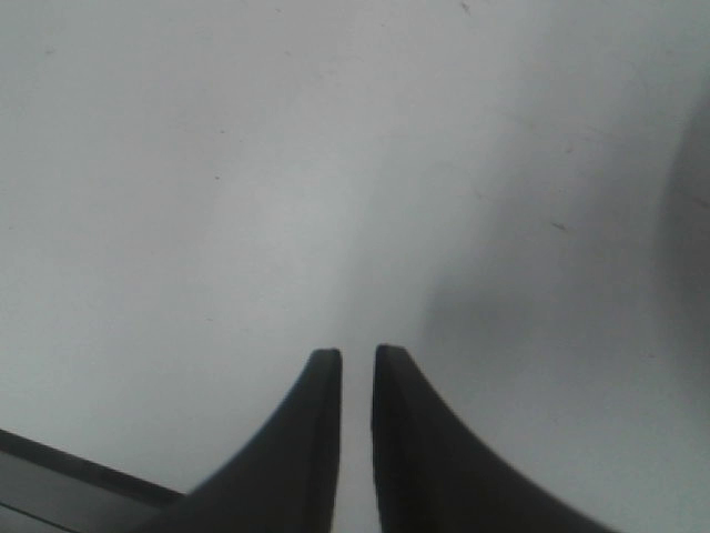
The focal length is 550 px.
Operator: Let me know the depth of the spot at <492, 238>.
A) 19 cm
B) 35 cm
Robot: A
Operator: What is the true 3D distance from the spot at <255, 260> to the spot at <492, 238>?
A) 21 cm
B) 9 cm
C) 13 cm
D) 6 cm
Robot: B
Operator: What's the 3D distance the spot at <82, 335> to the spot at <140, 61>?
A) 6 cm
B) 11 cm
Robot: B
